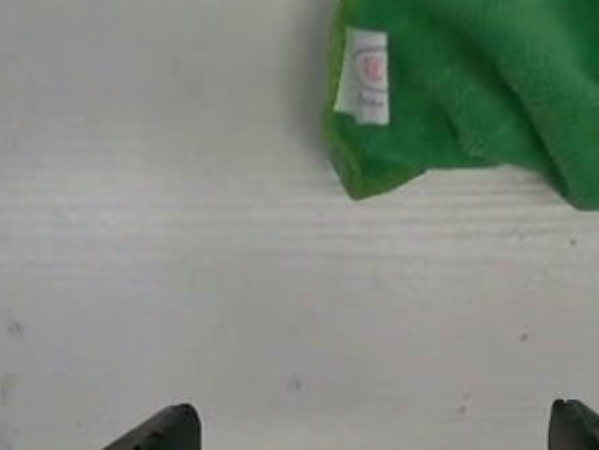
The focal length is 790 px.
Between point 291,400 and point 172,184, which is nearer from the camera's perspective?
point 172,184

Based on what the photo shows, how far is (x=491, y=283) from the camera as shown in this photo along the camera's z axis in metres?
0.273

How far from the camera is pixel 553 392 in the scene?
289 mm

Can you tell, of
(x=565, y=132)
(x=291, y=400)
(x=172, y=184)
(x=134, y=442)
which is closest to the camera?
(x=134, y=442)

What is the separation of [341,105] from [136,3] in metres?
0.064

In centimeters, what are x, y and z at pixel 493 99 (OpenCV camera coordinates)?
(5.7, -3.7, 22.7)

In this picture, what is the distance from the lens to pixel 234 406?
0.279 m

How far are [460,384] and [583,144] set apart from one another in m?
0.104

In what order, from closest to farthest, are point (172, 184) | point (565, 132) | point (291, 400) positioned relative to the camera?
point (565, 132), point (172, 184), point (291, 400)

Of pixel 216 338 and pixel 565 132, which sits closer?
pixel 565 132

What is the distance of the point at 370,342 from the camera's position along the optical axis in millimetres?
275

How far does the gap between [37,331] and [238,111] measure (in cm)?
9.6

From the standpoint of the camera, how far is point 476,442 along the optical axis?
29.4 cm

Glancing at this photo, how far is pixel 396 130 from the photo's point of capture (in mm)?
235

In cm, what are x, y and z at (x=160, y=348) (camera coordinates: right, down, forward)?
(-4.6, 4.1, 26.9)

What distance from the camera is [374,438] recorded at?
0.947ft

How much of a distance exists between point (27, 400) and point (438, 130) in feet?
0.528

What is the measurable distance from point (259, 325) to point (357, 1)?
112 millimetres

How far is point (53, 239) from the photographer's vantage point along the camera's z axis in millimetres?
255

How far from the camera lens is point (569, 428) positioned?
123mm

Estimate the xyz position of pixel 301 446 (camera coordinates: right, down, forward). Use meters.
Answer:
(0.001, 0.081, 0.286)

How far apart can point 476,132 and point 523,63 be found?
0.087 feet
